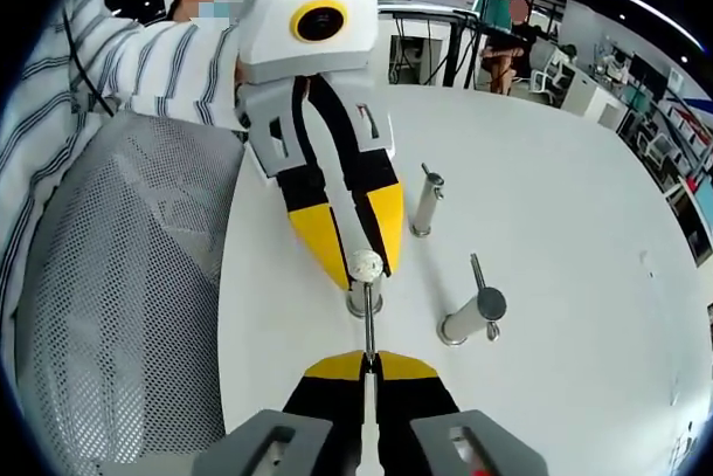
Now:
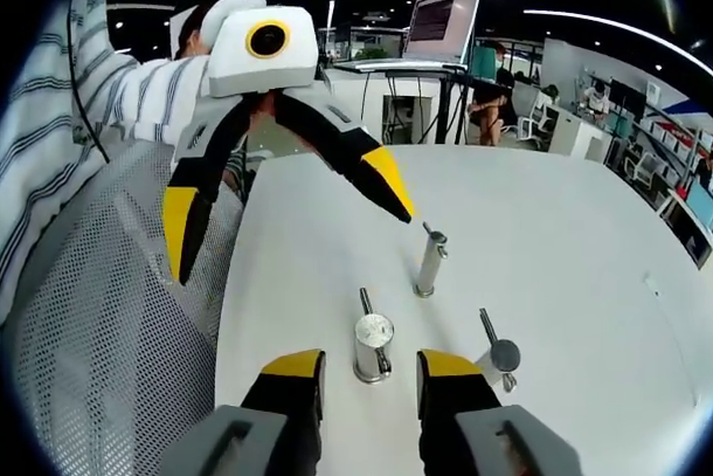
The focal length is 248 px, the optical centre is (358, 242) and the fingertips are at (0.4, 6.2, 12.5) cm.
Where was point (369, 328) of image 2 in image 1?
[360, 263]
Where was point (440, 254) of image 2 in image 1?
[436, 196]
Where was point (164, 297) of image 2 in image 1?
[168, 242]
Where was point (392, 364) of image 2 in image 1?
[383, 300]
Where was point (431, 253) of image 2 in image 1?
[428, 194]
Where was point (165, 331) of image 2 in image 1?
[170, 275]
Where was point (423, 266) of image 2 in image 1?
[420, 206]
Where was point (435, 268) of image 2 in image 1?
[431, 209]
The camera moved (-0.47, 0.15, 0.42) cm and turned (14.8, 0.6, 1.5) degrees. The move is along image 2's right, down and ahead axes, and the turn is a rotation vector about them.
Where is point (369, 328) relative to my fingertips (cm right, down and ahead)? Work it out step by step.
Match in image 1: (360, 263)
Lens distortion: small
Corrected for the turn = (360, 263) rotated by (-14.8, -0.6, -1.5) degrees = (359, 330)
Shift in x = 359 - 369 = -10 px
Pixels from centre = 359 - 358 = 1 px
Depth = (focal length * move right - pixels from centre * move ahead) / shift = (248 * (-0.47) - 1 * 0.42) / (-10) = (-116.56 - 0.42) / (-10) = -116.98 / (-10) = 11.7 cm
Right of the camera = (x - centre x) * depth / focal length = (369 - 358) * 11.7 / 248 = 0.5 cm
Down from the camera = (y - centre y) * depth / focal length = (328 - 242) * 11.7 / 248 = 4.1 cm
From the fingertips = (right, down, depth) - fingertips = (0.5, 4.1, 11.7) - (0.4, 6.2, 12.5) = (0.1, -2.1, -0.8) cm
Is that point where the fingertips would close? no
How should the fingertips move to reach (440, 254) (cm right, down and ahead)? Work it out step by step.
Match in image 1: (436, 196)
Lens distortion: small
Corrected for the turn = (436, 196) rotated by (-14.8, -0.6, -1.5) degrees = (432, 259)
Shift in x = 432 - 440 = -8 px, too small to triangulate
Estimated depth ~ 16.7 cm
Right of the camera ~ 5.7 cm
Down from the camera ~ 0.8 cm
From the fingertips = (right, down, depth) - fingertips = (5.7, 0.8, 16.7) - (0.4, 6.2, 12.5) = (5.3, -5.4, 4.2) cm
Is that point where the fingertips would close? no
